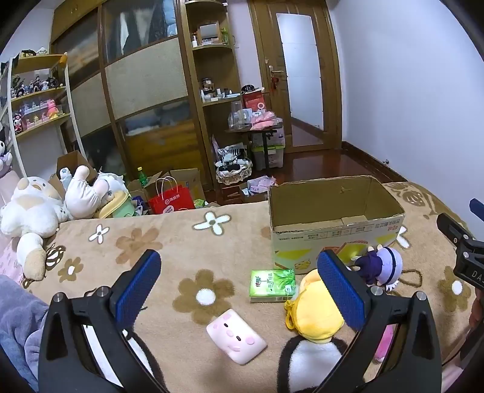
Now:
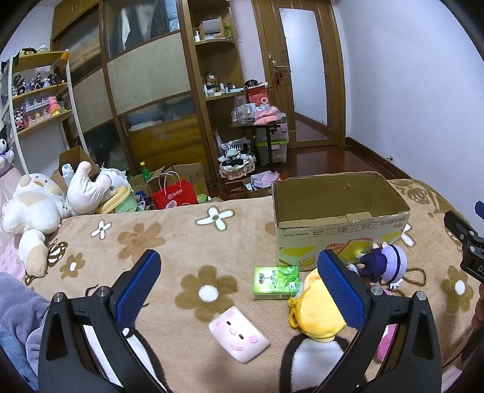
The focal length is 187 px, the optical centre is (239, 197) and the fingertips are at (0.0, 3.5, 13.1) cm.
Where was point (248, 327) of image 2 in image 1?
[245, 329]
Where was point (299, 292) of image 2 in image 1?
[294, 295]
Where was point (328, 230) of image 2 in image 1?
[322, 233]
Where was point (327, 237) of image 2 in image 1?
[321, 241]
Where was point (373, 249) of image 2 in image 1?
[368, 251]
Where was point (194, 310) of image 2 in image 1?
[191, 313]
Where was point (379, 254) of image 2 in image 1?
[375, 256]
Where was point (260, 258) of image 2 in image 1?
[256, 262]
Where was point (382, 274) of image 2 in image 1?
[377, 275]
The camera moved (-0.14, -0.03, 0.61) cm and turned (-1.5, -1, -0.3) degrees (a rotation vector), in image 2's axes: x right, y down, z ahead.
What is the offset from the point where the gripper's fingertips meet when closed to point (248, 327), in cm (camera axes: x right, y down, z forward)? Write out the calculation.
Same point in image 1: (245, 329)
Lens distortion: too large to triangulate
Estimated depth: about 19.2 cm
Right of the camera: about 1.1 cm
Down from the camera: about 16.3 cm
From the fingertips = (right, down, depth) - fingertips = (1.1, 16.3, 19.2) - (0.0, 3.5, 13.1) = (1.1, 12.8, 6.1) cm
Between the fingers? no
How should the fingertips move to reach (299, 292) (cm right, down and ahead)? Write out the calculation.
Same point in image 1: (294, 295)
Lens distortion: too large to triangulate
Estimated depth: about 23.8 cm
Right of the camera: about 8.7 cm
Down from the camera: about 13.9 cm
From the fingertips = (right, down, depth) - fingertips = (8.7, 13.9, 23.8) - (0.0, 3.5, 13.1) = (8.7, 10.4, 10.7) cm
Between the fingers? no
